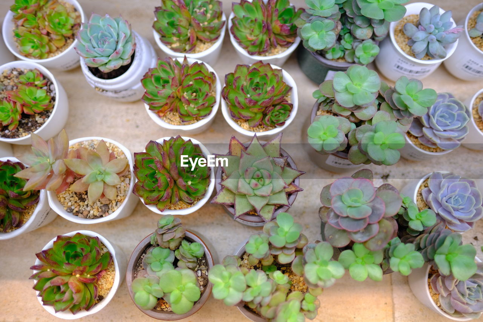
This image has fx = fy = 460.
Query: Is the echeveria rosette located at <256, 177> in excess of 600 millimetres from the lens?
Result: No
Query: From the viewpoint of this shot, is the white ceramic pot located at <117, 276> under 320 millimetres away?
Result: No
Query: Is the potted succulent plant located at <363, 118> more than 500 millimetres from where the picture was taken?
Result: No
